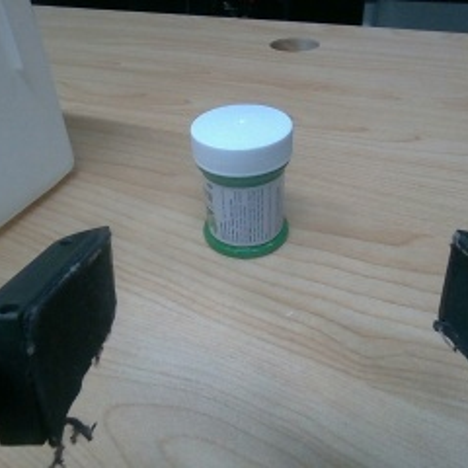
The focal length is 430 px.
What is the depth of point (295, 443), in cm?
12.3
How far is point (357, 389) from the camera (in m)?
0.14
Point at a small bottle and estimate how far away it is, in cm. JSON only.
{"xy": [240, 131], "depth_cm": 16.2}
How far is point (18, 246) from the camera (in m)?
0.20
